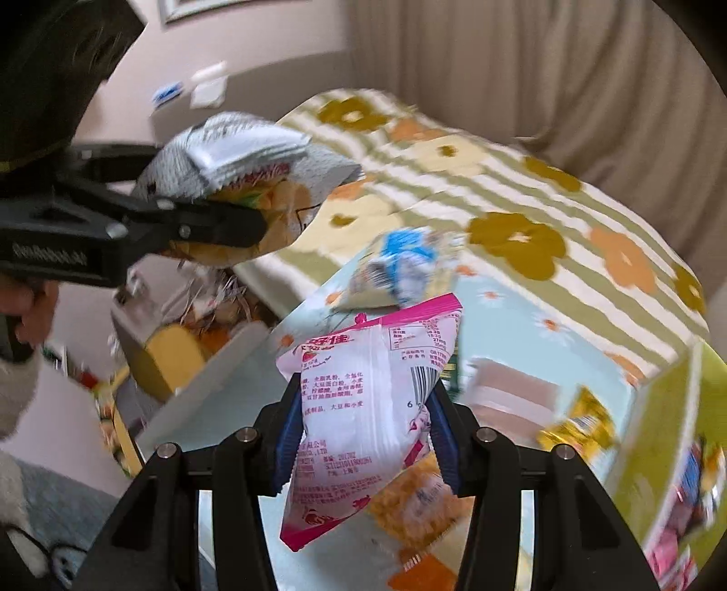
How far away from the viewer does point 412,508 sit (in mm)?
170

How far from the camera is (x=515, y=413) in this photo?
0.201 m

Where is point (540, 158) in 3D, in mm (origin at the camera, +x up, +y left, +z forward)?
(709, -833, 978)

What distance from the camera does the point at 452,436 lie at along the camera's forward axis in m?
0.078

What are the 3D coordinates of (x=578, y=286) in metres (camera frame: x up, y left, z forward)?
(0.058, -0.538, 0.548)

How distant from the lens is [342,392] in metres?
0.093

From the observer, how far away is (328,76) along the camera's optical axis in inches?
42.36

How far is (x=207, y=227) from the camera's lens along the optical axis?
0.354 ft

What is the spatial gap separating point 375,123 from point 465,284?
103.9cm

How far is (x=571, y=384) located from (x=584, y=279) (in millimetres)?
502

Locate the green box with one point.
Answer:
[673,409]

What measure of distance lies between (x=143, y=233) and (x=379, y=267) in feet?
0.703

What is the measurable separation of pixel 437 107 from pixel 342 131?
2.232 feet

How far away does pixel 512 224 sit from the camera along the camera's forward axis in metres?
0.675

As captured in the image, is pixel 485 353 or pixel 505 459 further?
pixel 485 353

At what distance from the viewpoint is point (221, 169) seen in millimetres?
89

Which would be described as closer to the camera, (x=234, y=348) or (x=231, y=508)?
(x=231, y=508)

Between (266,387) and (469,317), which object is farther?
(469,317)
